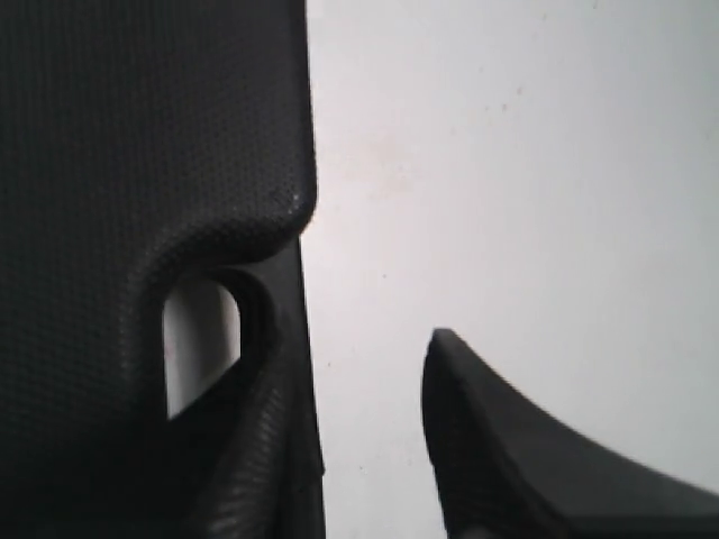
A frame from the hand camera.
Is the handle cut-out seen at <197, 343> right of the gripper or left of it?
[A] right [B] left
[B] left
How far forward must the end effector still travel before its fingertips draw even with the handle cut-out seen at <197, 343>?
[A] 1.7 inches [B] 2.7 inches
[A] 1.7 inches
